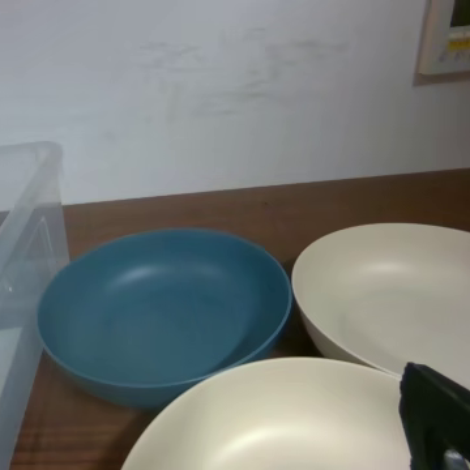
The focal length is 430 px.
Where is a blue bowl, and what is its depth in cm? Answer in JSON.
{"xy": [165, 307], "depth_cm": 39.4}
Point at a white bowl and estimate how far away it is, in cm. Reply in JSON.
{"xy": [423, 294], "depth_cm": 37.7}
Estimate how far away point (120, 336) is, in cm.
36.7
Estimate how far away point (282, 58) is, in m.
0.54
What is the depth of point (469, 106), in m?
0.57
